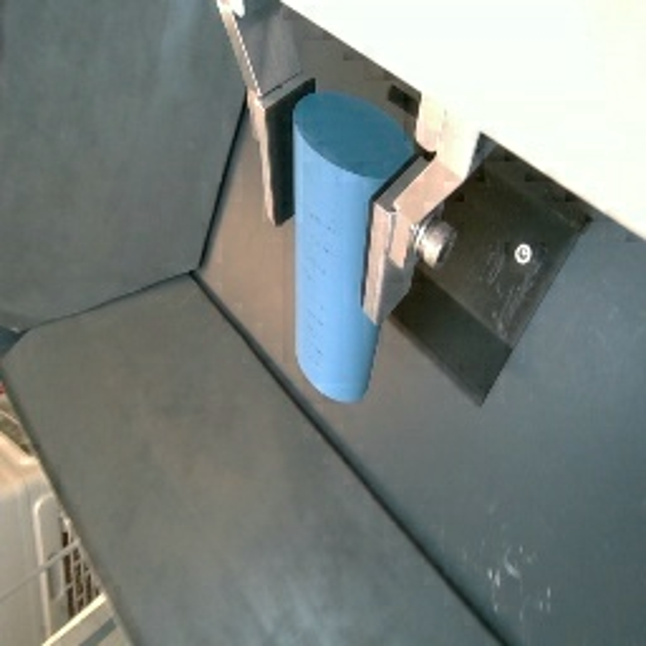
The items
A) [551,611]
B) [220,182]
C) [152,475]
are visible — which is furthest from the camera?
[220,182]

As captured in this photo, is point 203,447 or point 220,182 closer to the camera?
point 203,447

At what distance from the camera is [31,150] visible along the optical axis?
374 millimetres

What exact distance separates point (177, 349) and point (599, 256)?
371 mm

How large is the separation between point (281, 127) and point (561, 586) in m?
0.306

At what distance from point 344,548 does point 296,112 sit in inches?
11.33

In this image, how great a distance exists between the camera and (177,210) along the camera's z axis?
1.349 feet

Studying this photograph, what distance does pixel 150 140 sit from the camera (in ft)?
1.247

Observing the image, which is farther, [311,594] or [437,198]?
[311,594]

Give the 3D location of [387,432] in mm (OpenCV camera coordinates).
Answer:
(62, 72, 342)

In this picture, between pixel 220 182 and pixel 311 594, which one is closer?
pixel 311 594

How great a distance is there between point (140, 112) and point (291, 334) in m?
0.213

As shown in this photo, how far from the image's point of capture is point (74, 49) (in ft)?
1.128

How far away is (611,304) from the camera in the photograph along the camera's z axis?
244 mm

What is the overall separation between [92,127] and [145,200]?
67 millimetres

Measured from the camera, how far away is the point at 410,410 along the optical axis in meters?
0.327

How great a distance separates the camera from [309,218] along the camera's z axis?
126mm

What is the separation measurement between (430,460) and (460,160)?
26.5 cm

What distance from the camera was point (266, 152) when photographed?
13.3cm

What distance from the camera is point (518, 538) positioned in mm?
292

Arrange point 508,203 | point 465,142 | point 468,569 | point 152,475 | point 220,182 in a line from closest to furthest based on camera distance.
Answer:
point 465,142
point 508,203
point 468,569
point 152,475
point 220,182

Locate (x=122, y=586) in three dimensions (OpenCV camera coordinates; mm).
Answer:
(-169, 173, 341)

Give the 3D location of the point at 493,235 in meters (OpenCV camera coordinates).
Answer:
(0.122, -0.045, 0.270)
